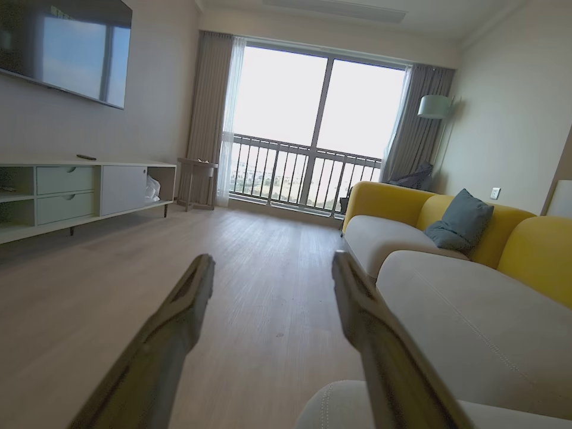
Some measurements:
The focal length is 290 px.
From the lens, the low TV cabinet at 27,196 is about 118.5 centimeters away.
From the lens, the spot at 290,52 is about 337.9 centimeters away.
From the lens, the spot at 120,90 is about 202.4 centimeters away.
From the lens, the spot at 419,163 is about 326.3 centimeters away.
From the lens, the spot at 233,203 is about 355.2 centimeters away.
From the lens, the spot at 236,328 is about 114.8 centimeters away.
